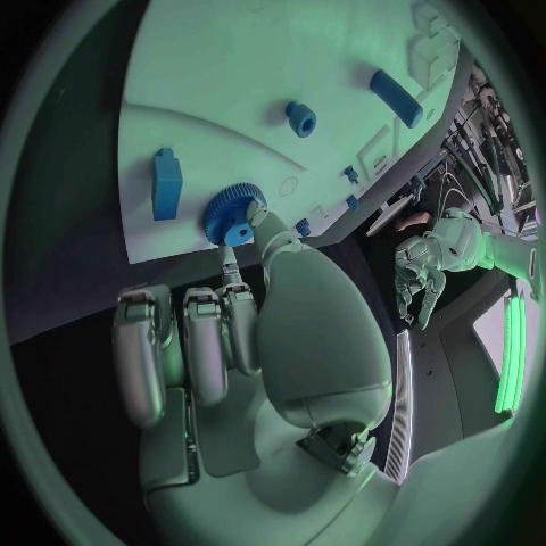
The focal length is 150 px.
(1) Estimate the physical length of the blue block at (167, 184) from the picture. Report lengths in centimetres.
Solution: 3.0
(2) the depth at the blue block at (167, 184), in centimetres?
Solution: 5.4
